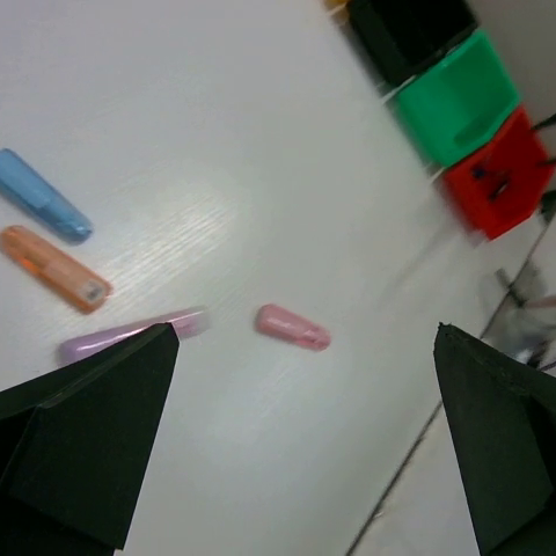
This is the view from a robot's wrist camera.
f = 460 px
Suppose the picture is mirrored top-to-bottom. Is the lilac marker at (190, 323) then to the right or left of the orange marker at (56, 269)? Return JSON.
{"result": "right"}

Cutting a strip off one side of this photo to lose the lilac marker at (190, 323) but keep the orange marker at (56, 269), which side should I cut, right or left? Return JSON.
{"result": "right"}

